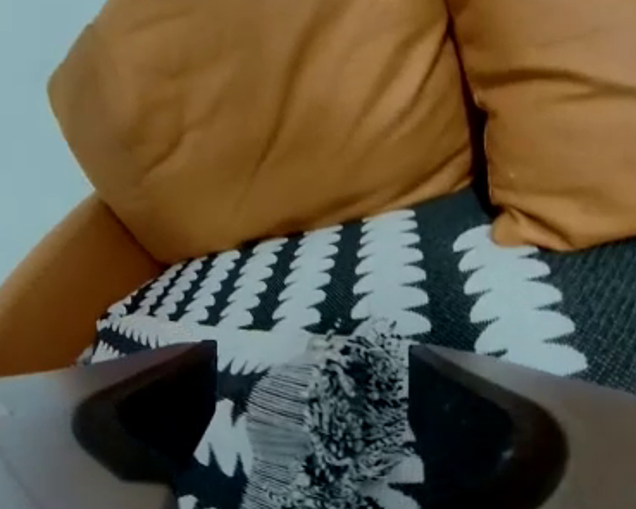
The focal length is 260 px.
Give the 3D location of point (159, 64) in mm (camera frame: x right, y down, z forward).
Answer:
(-126, -146, 153)

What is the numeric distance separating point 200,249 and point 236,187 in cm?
11.0

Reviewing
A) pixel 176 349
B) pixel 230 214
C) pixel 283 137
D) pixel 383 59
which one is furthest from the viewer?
pixel 230 214

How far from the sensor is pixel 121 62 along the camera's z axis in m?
0.15

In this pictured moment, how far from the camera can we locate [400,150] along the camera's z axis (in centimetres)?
17.7

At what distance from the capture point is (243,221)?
0.804ft

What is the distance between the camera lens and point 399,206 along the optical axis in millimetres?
209

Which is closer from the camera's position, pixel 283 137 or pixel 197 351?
pixel 197 351

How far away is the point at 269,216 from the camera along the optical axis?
236 millimetres

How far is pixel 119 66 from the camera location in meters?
0.15

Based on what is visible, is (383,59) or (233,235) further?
(233,235)

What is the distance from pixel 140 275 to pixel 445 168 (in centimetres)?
42.4

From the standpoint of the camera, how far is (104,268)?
323 mm

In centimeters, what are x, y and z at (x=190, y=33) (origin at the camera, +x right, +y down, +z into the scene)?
(-9.2, -15.6, 13.6)

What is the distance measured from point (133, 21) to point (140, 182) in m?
0.15

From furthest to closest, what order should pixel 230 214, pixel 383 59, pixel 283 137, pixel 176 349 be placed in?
pixel 230 214, pixel 283 137, pixel 383 59, pixel 176 349

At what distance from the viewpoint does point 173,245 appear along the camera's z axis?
0.30 meters

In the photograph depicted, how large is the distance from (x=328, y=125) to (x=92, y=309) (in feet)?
1.32

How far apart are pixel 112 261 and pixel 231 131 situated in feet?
1.00

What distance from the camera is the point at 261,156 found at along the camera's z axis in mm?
195

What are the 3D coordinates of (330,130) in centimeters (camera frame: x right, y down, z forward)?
(0.9, -9.0, 17.5)

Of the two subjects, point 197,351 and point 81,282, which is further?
point 81,282

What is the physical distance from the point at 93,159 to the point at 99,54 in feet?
0.43
